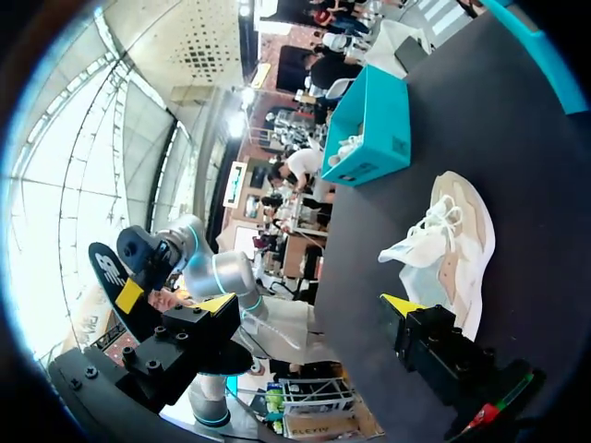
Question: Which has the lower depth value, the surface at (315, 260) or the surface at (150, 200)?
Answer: the surface at (315, 260)

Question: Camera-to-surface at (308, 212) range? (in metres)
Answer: 3.11 m

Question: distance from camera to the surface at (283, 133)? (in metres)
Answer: 4.73 m

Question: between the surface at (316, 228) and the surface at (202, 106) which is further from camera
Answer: the surface at (202, 106)

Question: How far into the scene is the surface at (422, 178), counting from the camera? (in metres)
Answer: 0.37 m

